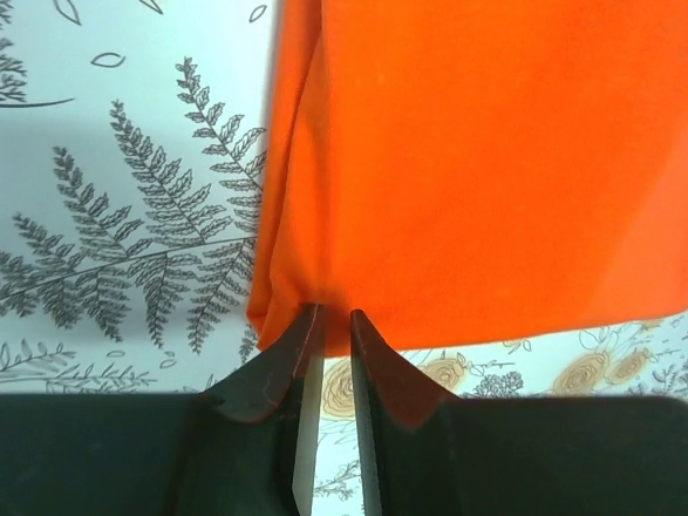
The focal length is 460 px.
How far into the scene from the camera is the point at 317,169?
12.5 cm

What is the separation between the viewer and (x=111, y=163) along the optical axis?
0.116 meters

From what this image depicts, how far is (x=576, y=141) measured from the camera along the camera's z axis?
150 millimetres

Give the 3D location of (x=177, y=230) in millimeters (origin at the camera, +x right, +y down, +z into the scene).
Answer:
(-48, -8, 131)

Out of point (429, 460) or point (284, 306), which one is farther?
point (284, 306)

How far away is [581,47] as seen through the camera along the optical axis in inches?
5.30

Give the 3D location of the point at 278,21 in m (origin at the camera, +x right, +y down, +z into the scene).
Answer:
(-0.016, -0.058, 0.113)

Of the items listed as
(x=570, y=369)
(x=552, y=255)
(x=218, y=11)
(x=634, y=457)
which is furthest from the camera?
(x=570, y=369)

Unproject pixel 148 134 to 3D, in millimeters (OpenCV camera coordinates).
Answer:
(-50, -31, 115)

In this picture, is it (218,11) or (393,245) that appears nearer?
(218,11)

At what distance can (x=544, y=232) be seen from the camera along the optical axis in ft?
0.530

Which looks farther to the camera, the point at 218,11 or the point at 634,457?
the point at 218,11

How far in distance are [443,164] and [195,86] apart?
0.073m

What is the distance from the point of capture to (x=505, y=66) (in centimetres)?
13.1

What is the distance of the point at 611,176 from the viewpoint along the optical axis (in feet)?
0.524

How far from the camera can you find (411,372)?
3.58 inches

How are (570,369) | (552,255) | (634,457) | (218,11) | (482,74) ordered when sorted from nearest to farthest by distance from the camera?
(634,457) → (218,11) → (482,74) → (552,255) → (570,369)

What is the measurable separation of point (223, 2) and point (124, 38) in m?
0.024

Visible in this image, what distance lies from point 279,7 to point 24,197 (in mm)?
79

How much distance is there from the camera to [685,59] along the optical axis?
0.481 ft

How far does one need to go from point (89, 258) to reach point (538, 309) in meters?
0.155

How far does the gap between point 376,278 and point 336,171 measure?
4.0cm

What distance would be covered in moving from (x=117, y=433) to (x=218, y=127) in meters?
0.102
